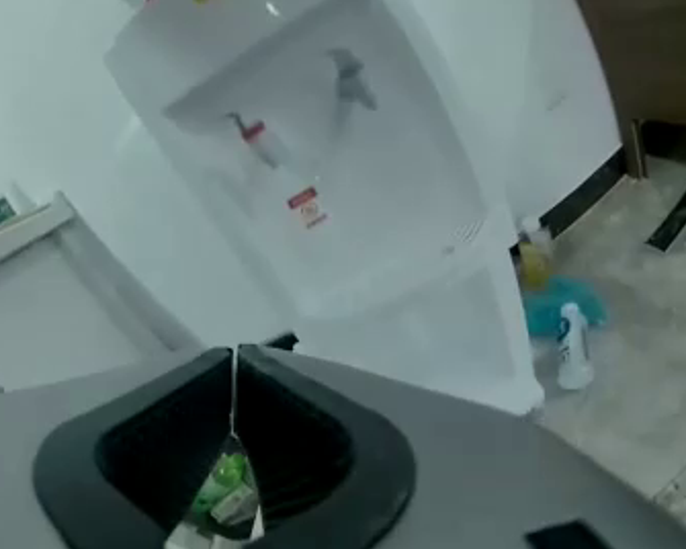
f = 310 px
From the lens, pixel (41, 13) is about 12 in away.
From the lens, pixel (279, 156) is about 11 in away.
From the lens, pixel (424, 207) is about 15 in away.
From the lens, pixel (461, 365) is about 22 in away.
